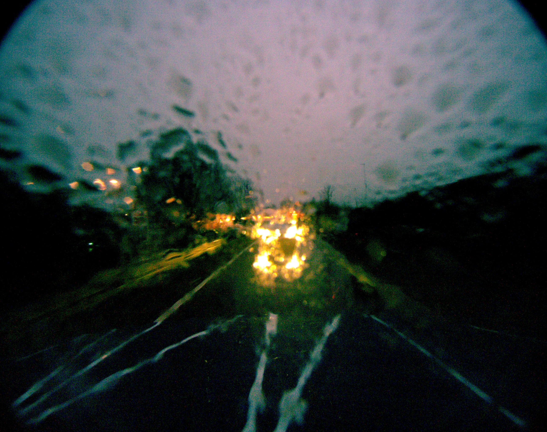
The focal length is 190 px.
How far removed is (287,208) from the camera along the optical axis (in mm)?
46684

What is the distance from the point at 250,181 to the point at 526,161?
2011 inches

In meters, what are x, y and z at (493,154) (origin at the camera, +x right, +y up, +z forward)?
(46.46, 13.39, 40.71)

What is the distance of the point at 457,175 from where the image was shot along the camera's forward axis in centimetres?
1207

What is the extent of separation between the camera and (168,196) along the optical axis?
31.3 ft

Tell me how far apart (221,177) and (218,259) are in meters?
5.00

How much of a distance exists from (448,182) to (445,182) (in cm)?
21

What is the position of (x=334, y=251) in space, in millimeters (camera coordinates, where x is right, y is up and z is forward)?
(2536, -1411, 8092)

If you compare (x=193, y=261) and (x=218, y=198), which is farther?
(x=218, y=198)

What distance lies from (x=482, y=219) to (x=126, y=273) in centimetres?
1605

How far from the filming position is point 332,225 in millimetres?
14819

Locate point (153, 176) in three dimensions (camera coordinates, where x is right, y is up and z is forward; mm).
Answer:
(-5889, 2026, 9368)

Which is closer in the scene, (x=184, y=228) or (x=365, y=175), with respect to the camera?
(x=184, y=228)

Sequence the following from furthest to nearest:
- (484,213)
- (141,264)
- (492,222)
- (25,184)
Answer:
(141,264) → (484,213) → (492,222) → (25,184)

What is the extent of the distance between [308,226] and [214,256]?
49386 millimetres

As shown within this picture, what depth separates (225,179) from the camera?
37.9 ft

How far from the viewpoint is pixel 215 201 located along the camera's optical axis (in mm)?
11223

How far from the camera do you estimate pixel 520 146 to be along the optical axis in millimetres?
37105

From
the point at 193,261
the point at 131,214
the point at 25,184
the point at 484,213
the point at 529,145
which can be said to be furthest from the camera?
the point at 529,145

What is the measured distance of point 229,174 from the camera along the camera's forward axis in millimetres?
12574

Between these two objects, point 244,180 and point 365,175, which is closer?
point 244,180

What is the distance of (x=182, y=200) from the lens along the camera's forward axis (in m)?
11.5

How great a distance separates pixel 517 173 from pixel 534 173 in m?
0.58
